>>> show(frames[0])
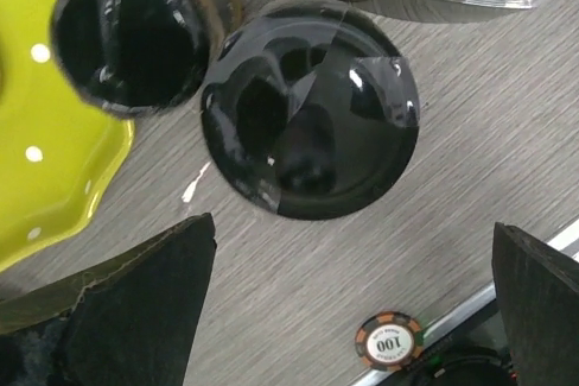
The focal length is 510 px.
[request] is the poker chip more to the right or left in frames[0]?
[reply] right
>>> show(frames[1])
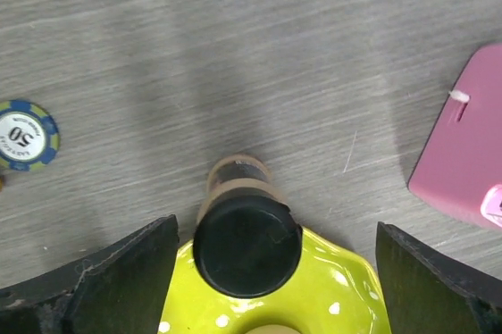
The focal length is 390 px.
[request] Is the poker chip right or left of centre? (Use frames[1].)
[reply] left
